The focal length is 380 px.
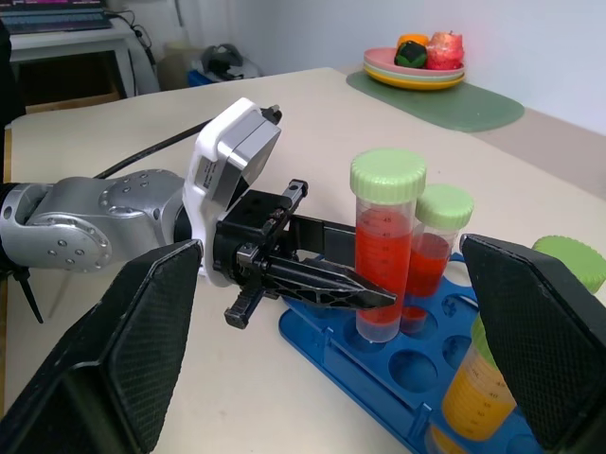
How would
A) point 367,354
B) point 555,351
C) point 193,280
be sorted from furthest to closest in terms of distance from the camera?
1. point 367,354
2. point 193,280
3. point 555,351

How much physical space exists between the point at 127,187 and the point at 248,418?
16.3cm

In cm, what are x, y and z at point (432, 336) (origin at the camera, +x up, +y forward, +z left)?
(-6.8, 23.0, -8.3)

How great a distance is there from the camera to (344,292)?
0.622 ft

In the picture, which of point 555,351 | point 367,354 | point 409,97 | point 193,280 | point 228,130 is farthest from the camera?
point 409,97

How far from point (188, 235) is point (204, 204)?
4.9 centimetres

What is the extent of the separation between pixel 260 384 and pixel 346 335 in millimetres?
69

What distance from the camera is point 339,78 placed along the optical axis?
0.762m

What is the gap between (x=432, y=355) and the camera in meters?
0.218

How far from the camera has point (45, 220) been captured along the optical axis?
223mm

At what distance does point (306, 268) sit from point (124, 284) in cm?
13.5

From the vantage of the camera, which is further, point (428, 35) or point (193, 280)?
point (428, 35)

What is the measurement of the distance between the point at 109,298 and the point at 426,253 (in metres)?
0.200

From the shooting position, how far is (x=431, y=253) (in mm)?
230

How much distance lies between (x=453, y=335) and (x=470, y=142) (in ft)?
1.302

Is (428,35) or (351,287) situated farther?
(428,35)

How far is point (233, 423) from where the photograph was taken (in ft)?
0.748

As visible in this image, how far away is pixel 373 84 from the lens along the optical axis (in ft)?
2.402

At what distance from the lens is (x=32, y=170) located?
1.520 ft

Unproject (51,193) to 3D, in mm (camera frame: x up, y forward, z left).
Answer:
(22, 239, 160)

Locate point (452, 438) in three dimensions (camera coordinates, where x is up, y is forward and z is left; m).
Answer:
(-0.107, 0.186, -0.078)

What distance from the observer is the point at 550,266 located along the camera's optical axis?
0.241 ft
